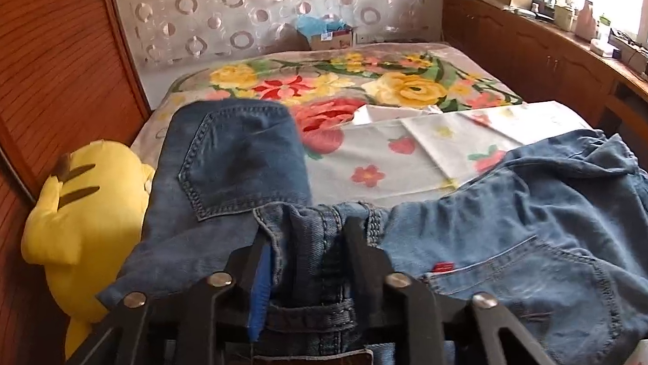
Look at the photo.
**Question:** Would panning the wrist camera slightly right bring the jeans near 509,235 nearer the image centre?
**Answer:** Yes

**Question:** Sorting by position in the frame with the lowest in the image listed first, which of the back pocket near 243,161 or the yellow plush toy comes first?
**Answer:** The yellow plush toy

**Question:** If a scanner bar swept this photo starting at its right side, which would it pass over later, the yellow plush toy or the back pocket?
**Answer:** The yellow plush toy

**Question:** Moving a pointer leftward across the image, is the back pocket reached after the yellow plush toy?
**Answer:** No

